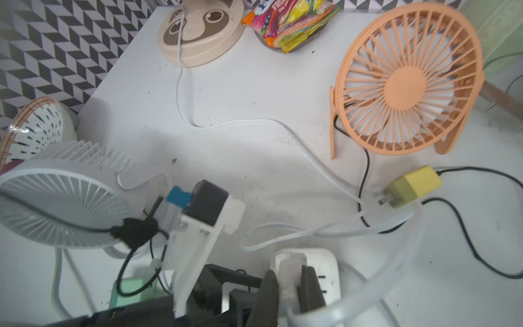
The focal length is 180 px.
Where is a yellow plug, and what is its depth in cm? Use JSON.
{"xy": [422, 181], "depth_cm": 19.3}
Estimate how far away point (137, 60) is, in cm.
42.6
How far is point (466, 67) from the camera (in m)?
0.166
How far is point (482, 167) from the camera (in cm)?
22.1
